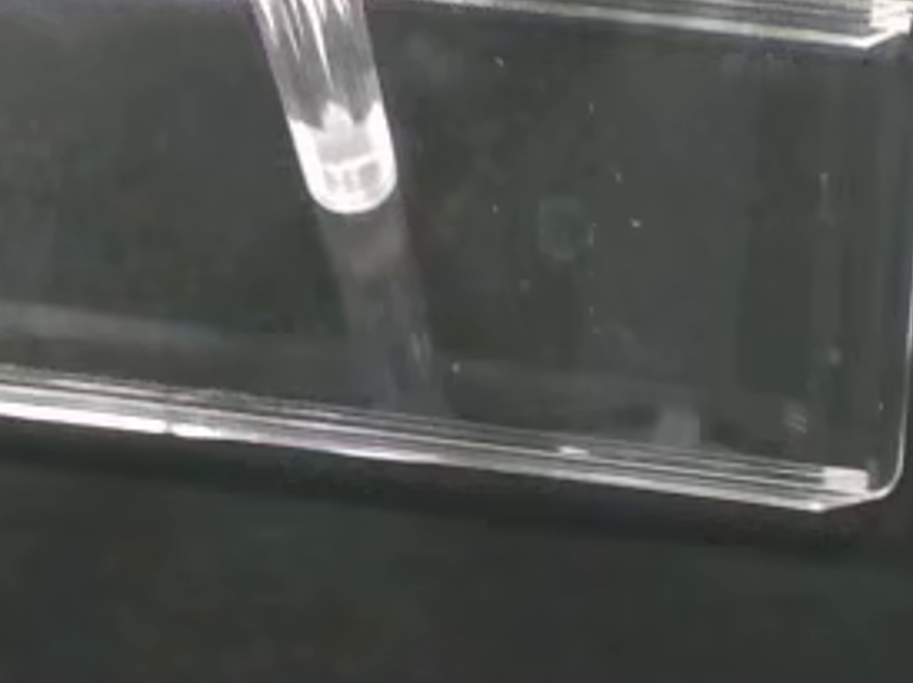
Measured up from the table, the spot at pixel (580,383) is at 0.000 m.
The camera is 0.316 m above the table.
